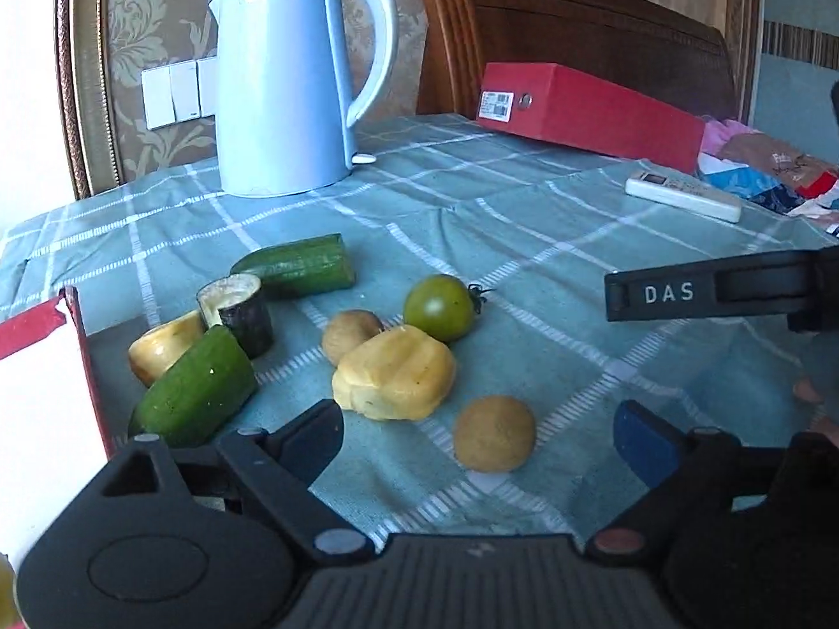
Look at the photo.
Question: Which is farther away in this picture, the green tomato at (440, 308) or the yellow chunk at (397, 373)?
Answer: green tomato

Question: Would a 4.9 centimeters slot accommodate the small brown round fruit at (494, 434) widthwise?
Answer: yes

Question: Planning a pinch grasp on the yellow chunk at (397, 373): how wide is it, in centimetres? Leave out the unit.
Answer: 5.0

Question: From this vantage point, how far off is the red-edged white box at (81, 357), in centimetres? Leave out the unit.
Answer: 15.1

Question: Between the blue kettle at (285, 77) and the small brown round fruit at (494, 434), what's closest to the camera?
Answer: small brown round fruit

